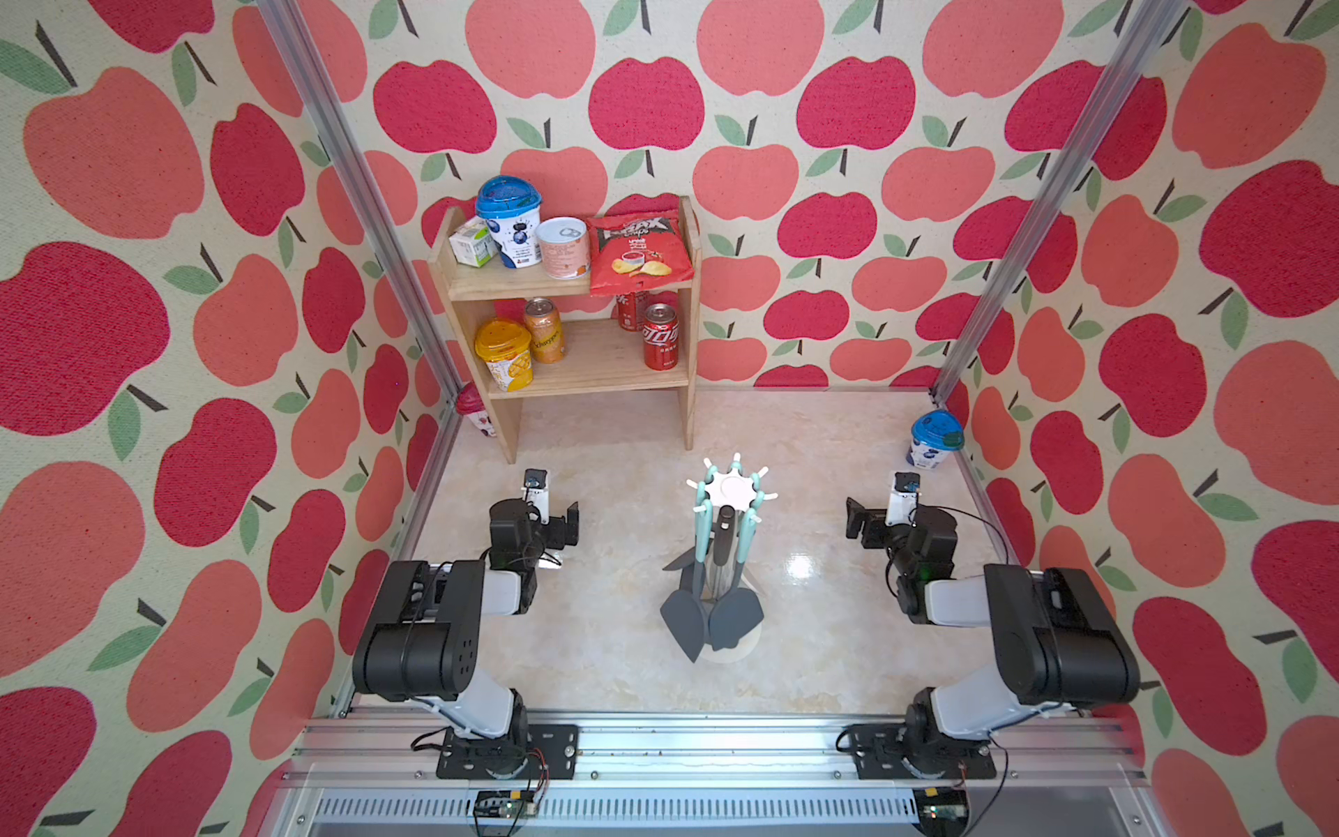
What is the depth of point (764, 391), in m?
1.259
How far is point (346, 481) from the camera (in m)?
0.862
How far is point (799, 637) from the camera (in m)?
0.868
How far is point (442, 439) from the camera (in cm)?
120.6
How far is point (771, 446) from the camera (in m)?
1.132
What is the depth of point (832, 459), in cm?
111.4
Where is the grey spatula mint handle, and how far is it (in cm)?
(741, 612), 77.4 cm
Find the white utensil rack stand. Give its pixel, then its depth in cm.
(727, 512), 54.6 cm
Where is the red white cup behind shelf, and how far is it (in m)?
(469, 403), 1.070 m
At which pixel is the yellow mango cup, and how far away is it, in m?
(509, 364), 0.880 m
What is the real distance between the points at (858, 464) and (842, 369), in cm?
25.7
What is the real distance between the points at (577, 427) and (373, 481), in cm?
41.9
